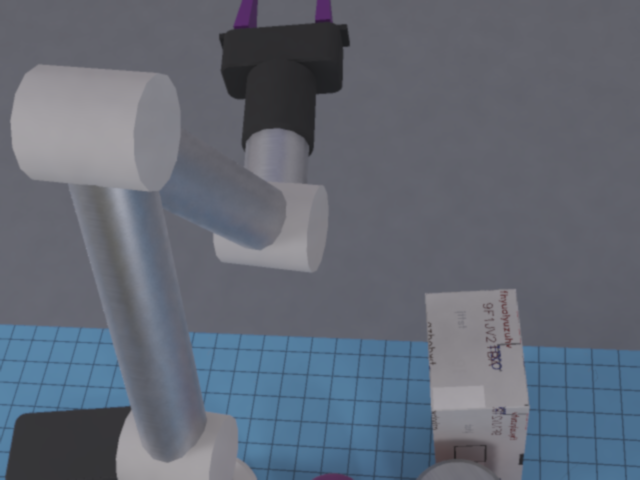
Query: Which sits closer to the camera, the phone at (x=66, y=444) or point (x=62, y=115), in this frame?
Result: Point (x=62, y=115).
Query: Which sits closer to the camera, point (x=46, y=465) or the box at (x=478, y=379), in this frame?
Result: The box at (x=478, y=379).
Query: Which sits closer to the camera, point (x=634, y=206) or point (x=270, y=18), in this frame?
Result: Point (x=634, y=206).
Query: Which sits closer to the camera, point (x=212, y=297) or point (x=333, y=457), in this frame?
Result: Point (x=333, y=457).
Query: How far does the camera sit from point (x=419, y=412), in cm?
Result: 85.2 centimeters.
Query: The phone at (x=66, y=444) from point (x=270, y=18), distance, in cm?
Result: 159.8 centimeters.
